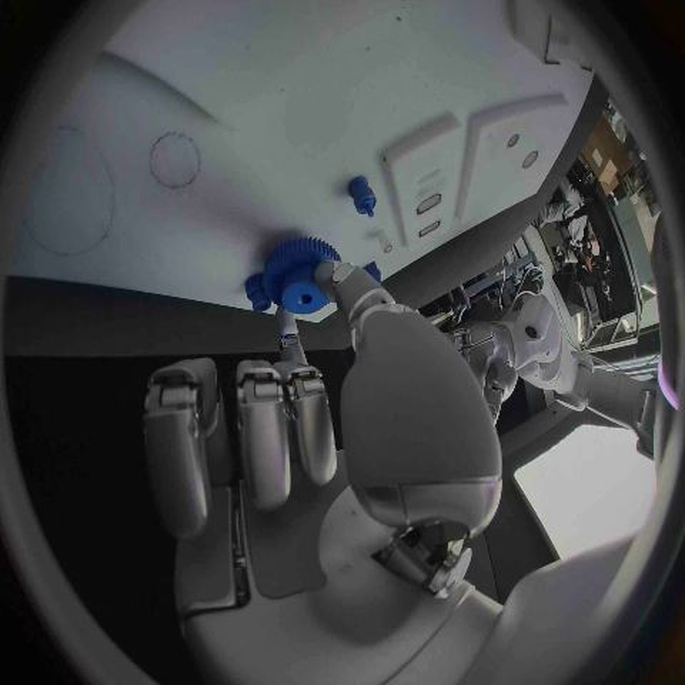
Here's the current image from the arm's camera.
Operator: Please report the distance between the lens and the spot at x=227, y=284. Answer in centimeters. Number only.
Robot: 13.5
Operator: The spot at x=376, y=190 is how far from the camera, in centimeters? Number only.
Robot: 11.5
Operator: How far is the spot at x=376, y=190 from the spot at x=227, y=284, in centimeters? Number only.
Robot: 12.4
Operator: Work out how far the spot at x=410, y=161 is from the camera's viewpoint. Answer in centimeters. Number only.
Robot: 9.1
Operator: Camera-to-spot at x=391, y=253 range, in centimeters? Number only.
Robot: 20.1
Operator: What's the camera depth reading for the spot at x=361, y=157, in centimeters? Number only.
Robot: 8.9
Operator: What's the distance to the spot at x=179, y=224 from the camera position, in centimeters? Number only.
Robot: 7.3
